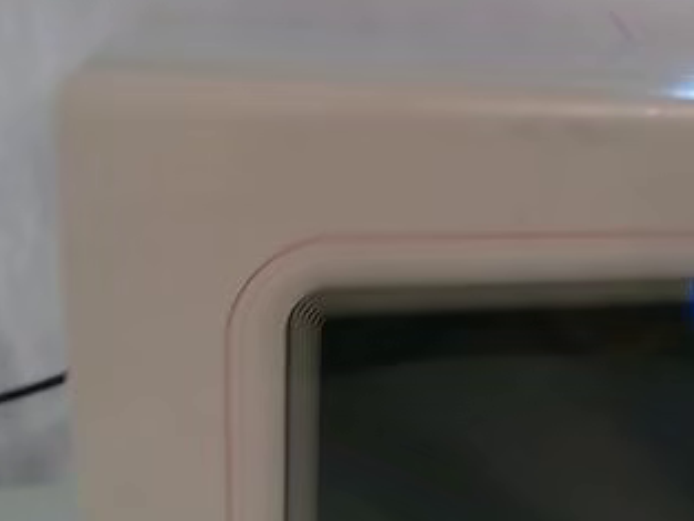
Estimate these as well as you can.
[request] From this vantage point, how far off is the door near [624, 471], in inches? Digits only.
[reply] 10.7
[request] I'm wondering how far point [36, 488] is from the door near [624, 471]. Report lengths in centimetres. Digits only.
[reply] 35.6
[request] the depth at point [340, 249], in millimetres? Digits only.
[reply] 223
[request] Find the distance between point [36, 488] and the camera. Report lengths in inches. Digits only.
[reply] 20.1
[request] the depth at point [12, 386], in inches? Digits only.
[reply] 22.2
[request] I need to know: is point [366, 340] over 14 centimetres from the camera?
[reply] yes
